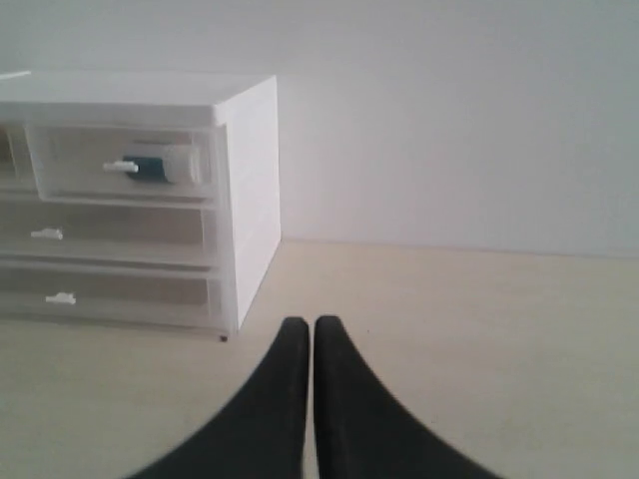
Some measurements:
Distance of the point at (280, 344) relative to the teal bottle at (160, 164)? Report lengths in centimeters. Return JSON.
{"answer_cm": 36.4}
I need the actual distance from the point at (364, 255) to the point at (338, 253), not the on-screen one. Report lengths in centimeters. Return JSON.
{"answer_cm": 3.6}
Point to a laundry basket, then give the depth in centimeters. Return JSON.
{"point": null, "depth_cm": null}
